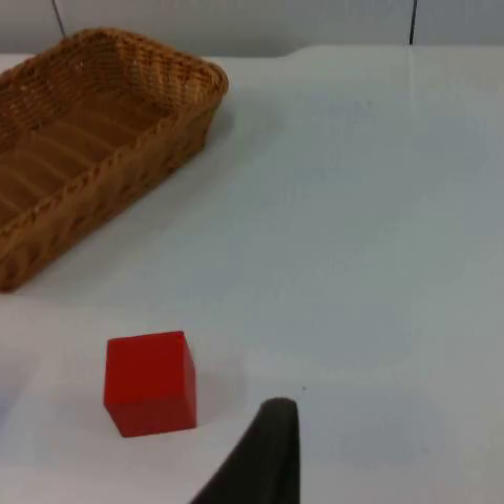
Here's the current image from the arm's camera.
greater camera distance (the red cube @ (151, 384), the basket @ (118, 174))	The basket
